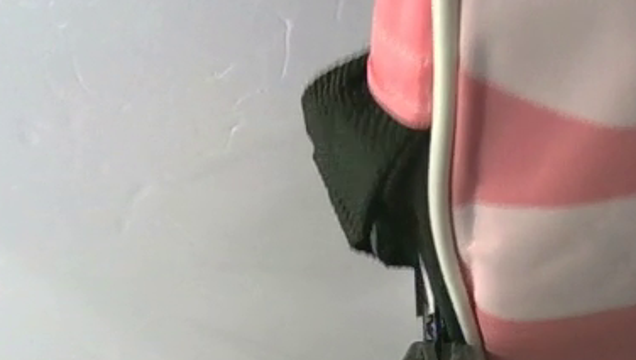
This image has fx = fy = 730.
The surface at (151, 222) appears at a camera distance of 81.5 cm.
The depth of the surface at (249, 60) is 77.1 cm.
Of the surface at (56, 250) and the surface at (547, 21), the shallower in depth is the surface at (547, 21).
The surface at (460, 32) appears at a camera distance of 8.5 cm.
